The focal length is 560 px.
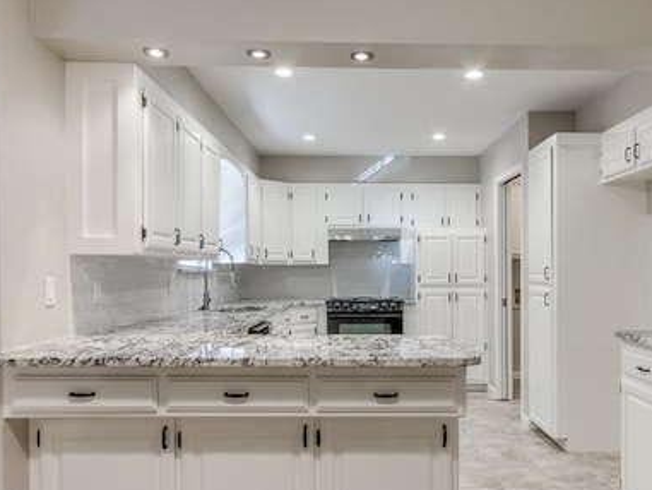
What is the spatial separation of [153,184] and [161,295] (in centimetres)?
123

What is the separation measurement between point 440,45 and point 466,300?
12.2 feet

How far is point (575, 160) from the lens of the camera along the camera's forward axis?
3.74 meters

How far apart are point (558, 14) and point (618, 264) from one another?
2.02 metres

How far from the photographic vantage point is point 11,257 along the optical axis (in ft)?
7.55

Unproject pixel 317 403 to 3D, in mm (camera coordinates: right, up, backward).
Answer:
(-27, -622, -2186)

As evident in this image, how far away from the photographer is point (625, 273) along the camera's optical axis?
144 inches

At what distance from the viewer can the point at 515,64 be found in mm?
2568

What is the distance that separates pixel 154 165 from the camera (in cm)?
291

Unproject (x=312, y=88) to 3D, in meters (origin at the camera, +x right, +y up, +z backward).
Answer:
(-0.08, 1.11, -4.07)

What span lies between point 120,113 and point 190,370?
1271mm

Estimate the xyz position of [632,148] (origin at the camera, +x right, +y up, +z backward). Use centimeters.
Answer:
(184, 58, -320)

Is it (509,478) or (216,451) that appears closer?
(216,451)

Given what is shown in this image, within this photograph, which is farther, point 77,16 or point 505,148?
point 505,148

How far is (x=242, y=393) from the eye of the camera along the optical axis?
87.1 inches

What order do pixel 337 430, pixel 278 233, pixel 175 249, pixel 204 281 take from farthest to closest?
pixel 278 233 → pixel 204 281 → pixel 175 249 → pixel 337 430

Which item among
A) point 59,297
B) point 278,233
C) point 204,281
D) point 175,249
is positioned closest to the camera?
point 59,297

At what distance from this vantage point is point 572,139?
3.74 meters

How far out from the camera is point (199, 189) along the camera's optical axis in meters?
3.69

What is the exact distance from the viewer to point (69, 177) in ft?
8.93

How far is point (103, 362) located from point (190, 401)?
13.8 inches

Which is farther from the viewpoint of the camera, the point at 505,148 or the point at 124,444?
the point at 505,148

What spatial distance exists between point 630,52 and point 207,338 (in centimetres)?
232
